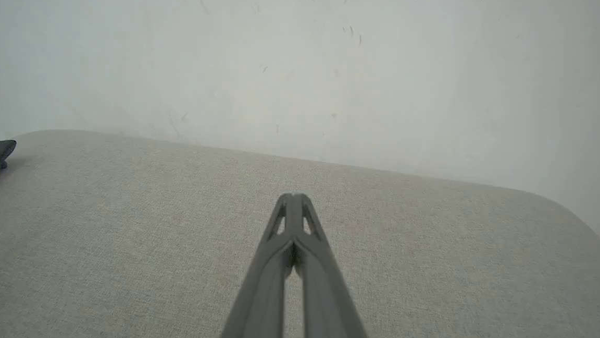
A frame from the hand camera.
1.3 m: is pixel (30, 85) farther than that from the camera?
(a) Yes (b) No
b
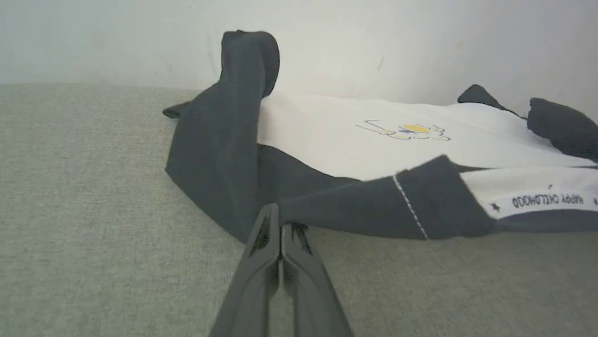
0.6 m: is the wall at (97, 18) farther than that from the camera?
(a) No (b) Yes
a
